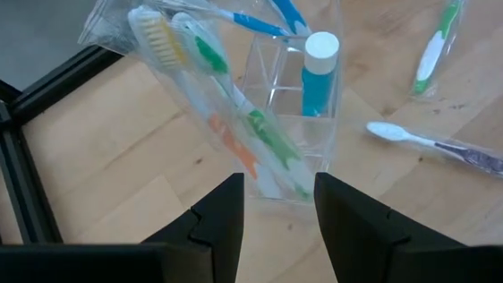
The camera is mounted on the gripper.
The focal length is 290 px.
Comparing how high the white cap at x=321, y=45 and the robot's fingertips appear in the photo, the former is higher.
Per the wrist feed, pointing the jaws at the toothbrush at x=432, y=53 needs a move up.
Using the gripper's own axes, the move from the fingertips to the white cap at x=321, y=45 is 0.04 meters to the right, 0.04 meters up and 0.11 meters forward.
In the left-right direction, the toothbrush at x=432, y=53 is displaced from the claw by 0.16 meters to the right.
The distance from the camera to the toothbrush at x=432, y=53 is 0.27 meters.
